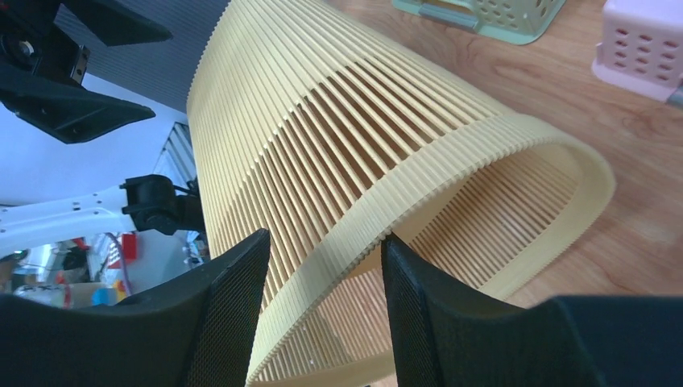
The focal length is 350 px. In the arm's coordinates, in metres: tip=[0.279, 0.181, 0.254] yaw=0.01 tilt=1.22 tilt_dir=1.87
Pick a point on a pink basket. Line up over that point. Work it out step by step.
Pink basket: pixel (639, 60)
Spot straight below the gripper: (324, 236)
Offset right in the image ≈ 0.133 m
Offset up in the image ≈ 0.140 m
Image right, in the arm's axes = (cos(yaw), sin(yaw)) = (cos(0.01), sin(0.01)) = (1.000, 0.010)
Image up, in the arm's axes = (-sin(yaw), cos(yaw)) = (-0.010, 1.000)
Move = offset right × image right + offset up × image up = 0.133 × (1.000, 0.010) + 0.140 × (-0.010, 1.000) = (0.132, 0.141) m
New position = tip + move = (0.279, 0.181) + (0.132, 0.141) = (0.411, 0.322) m
Length of the move = √(0.132² + 0.141²) = 0.193 m
Already lined up (within 0.02 m)? 0.193 ≥ 0.02, so no
